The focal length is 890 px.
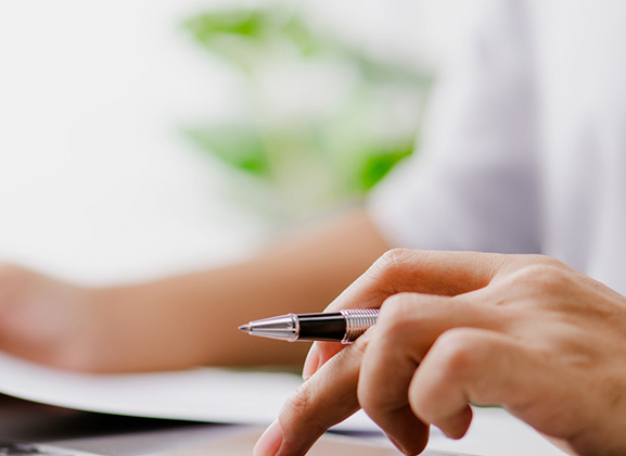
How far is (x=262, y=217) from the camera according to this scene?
1.72 meters

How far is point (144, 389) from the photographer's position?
0.49 m

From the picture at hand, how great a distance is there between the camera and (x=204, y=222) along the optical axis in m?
1.87

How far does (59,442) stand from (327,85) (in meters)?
1.53

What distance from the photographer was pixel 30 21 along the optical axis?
171cm

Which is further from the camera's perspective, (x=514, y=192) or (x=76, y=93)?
(x=76, y=93)

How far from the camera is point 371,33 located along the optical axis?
2.13 meters

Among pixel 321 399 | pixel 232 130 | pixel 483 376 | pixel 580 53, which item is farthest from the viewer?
pixel 232 130

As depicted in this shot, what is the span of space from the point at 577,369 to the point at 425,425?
48 millimetres

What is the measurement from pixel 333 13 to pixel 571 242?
1519 millimetres

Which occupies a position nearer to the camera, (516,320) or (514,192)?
(516,320)

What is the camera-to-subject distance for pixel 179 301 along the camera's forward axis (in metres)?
0.69

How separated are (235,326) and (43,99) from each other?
1172 millimetres

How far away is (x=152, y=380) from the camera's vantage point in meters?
0.57

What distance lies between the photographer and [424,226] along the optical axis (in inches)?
30.0

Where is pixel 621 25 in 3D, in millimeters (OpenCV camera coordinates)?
(227, -149, 681)

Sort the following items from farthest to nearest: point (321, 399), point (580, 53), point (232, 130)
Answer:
point (232, 130) → point (580, 53) → point (321, 399)

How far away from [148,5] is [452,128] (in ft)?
3.89

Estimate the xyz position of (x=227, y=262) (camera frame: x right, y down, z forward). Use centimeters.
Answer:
(-7, 3, 75)

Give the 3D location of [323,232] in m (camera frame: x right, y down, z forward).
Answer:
(0.01, 0.00, 0.79)

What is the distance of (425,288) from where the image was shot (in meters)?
0.28

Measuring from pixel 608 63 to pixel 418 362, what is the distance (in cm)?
51

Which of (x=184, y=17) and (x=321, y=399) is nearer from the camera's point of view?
(x=321, y=399)
